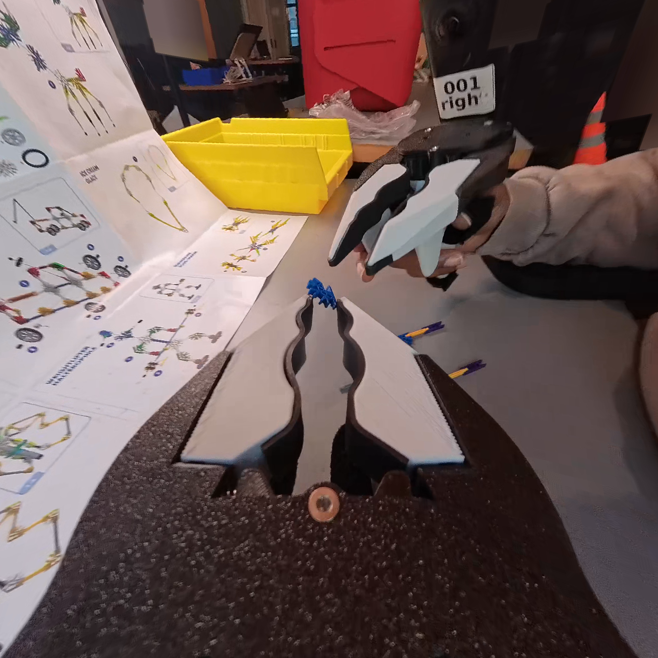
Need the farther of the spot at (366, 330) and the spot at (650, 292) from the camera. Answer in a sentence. The spot at (650, 292) is further.
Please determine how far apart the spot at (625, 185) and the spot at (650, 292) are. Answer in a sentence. That's roughly 12.0 cm.
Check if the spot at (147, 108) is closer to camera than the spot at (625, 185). no
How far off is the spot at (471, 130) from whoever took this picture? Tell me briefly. 19.4 cm or so.
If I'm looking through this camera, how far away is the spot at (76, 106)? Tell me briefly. Maybe 30.3 cm.
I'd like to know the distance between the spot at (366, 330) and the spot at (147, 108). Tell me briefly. roughly 373.4 cm
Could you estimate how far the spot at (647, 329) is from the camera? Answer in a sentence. It's 23.6 cm away.
